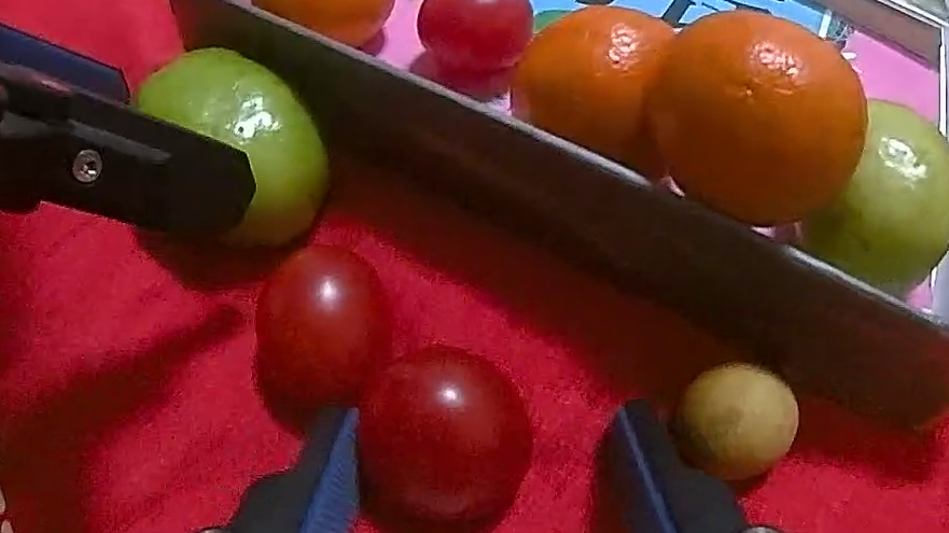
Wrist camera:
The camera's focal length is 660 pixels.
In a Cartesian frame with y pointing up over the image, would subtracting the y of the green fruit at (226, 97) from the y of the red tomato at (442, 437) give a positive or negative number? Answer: negative
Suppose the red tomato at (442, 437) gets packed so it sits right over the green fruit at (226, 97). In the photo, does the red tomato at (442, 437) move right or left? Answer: left
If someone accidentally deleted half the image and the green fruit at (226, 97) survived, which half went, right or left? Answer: right
